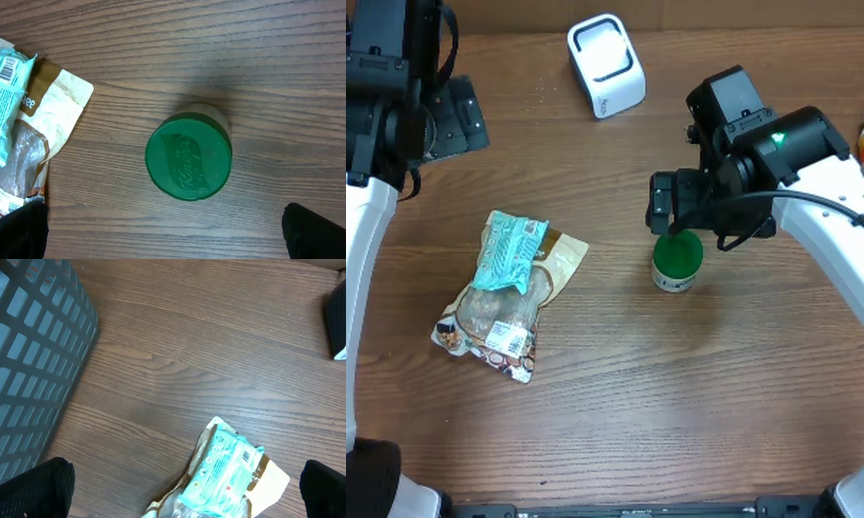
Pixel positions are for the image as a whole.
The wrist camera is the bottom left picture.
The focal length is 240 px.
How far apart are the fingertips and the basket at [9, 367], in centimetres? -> 22.3
